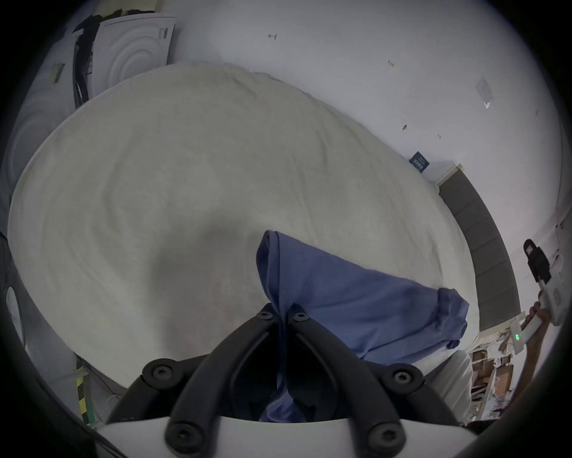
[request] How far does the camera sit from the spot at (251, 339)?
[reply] 0.066 meters.
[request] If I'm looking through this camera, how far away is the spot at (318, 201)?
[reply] Around 0.279 meters.
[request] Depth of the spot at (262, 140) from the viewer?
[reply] Somewhere near 0.301 meters.
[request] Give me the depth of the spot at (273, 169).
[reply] The spot at (273, 169) sits about 0.272 meters away.
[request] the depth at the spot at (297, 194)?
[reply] The camera is 0.266 meters from the spot at (297, 194).
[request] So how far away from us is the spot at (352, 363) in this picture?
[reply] Somewhere near 0.048 meters.
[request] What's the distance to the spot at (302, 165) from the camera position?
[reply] Maybe 0.310 meters.
